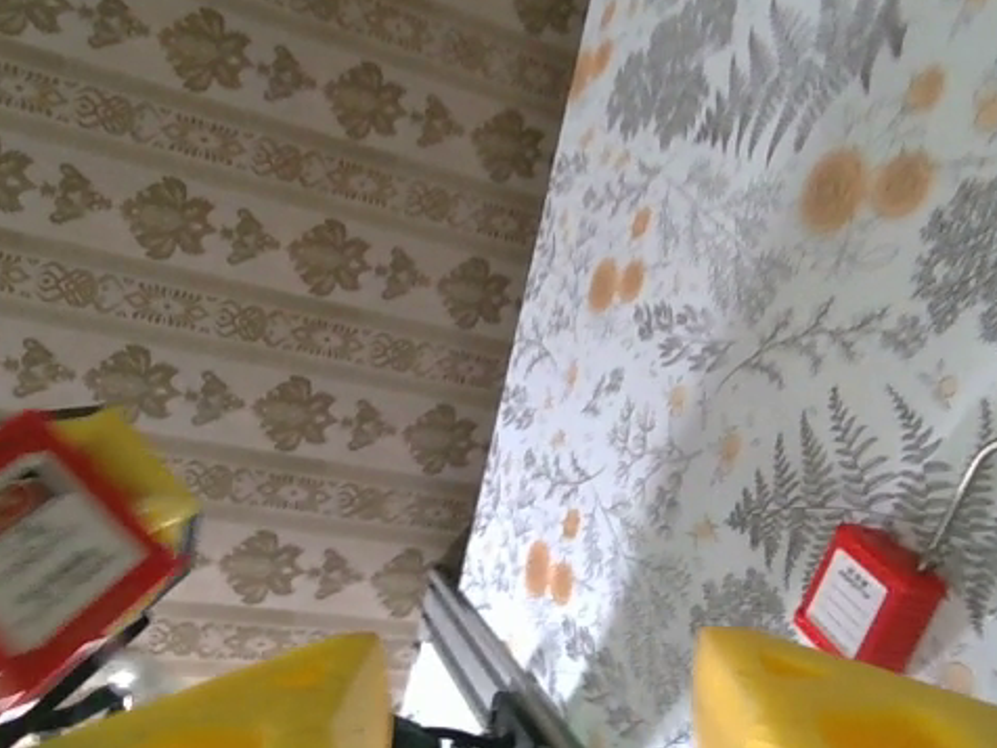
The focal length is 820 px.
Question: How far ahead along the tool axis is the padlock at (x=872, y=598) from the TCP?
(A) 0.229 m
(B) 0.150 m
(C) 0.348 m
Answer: B

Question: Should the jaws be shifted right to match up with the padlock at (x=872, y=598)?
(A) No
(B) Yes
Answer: B

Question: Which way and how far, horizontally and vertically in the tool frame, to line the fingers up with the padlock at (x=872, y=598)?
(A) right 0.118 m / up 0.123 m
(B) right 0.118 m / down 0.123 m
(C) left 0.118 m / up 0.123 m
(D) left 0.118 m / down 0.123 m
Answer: B

